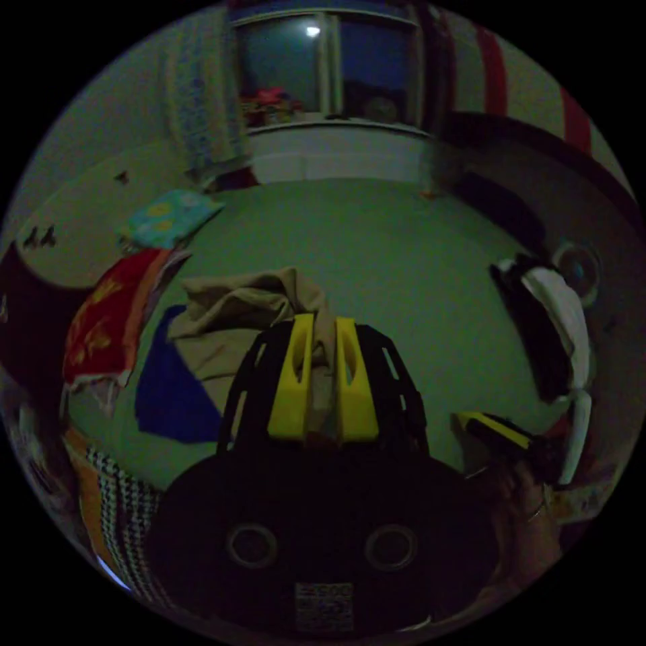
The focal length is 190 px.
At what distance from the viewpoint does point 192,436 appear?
0.290 m

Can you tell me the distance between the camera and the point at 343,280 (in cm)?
51.4

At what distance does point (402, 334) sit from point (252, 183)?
1.696 meters

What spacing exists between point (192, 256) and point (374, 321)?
0.792 meters

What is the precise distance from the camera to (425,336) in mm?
419

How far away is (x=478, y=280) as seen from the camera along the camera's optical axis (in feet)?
1.674

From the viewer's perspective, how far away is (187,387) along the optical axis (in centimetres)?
33.8

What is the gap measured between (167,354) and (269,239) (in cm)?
54.0

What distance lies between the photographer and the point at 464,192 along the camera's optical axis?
1.078 m

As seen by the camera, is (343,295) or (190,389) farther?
(343,295)

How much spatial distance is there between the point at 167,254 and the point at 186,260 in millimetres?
89

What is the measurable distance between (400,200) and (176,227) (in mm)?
1219

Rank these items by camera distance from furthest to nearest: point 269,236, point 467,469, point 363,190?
point 363,190 → point 269,236 → point 467,469

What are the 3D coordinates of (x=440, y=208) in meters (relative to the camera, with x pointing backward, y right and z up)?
(-0.879, 0.692, 0.725)

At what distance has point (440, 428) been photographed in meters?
0.311

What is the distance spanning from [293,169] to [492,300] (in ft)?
5.387

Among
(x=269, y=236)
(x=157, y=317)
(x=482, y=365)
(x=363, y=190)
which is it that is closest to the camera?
(x=482, y=365)

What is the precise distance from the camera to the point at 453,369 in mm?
371

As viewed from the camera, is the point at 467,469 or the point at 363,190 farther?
the point at 363,190

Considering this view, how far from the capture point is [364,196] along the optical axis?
0.937 m

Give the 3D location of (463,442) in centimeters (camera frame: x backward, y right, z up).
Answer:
(-28.6, 28.5, -23.2)

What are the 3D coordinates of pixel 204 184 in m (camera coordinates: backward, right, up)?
(-1.159, -1.061, 1.268)
